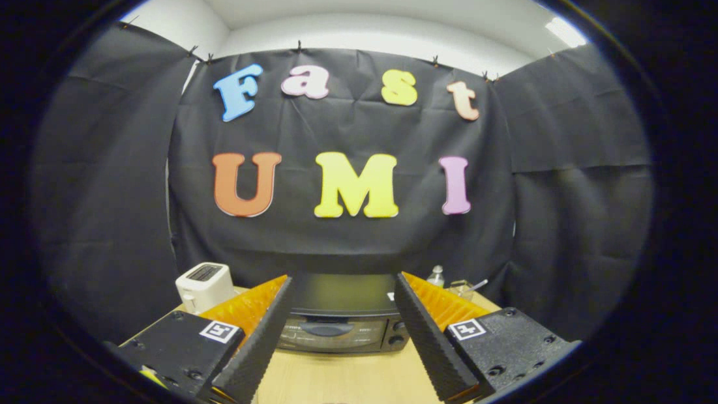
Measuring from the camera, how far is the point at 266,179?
0.805 metres

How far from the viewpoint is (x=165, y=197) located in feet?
2.201

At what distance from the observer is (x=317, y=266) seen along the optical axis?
0.791 m

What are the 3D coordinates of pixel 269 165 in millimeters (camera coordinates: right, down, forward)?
(-368, -175, 813)

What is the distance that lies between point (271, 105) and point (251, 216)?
58.3 cm

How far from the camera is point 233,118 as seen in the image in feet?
2.588

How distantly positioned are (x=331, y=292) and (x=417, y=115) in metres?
0.960

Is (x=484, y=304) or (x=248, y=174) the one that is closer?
(x=484, y=304)

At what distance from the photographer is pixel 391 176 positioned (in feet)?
2.941

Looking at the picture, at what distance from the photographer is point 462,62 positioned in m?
1.066

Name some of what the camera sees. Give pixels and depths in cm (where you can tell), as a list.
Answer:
- oven (338, 322): 36.1 cm
- table (345, 381)

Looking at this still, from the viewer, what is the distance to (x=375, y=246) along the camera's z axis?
2.717 ft

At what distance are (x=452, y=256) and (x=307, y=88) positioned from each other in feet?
3.734

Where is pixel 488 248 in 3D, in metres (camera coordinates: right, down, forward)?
(0.664, 0.270, 0.925)

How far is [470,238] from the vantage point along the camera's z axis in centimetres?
92.2

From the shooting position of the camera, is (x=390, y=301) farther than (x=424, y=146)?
No

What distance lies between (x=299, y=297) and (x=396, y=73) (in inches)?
48.10

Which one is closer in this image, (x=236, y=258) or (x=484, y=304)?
(x=484, y=304)
